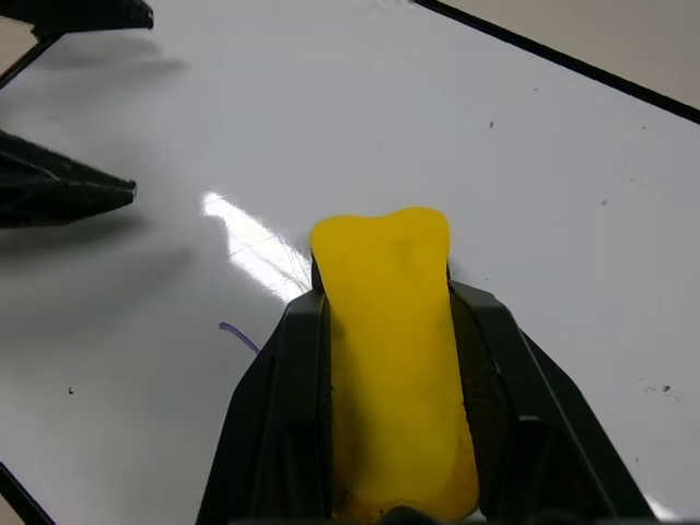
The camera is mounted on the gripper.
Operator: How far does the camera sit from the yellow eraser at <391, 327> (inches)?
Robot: 3.6 in
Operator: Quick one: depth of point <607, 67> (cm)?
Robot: 14.5 cm
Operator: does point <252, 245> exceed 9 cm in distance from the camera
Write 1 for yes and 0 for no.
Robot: 1
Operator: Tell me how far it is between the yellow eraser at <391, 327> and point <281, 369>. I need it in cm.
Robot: 3.0 cm
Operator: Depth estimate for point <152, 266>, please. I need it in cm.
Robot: 12.7 cm
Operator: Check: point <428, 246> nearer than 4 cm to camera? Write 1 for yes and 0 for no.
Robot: 0
